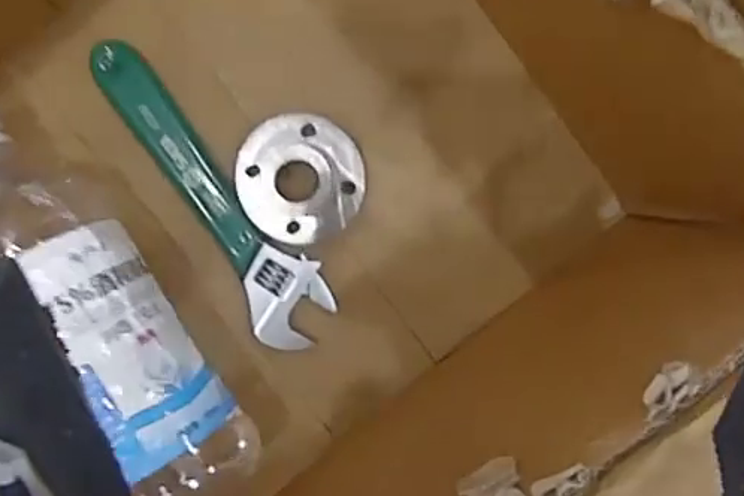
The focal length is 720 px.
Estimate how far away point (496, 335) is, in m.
0.32
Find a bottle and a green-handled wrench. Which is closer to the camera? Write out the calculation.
Bottle: at (184, 444), depth ≈ 27.6 cm
Green-handled wrench: at (278, 280), depth ≈ 31.8 cm
Comparison: 27.6 < 31.8
Closer: bottle
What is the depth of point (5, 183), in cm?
27.7
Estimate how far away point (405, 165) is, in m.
0.32
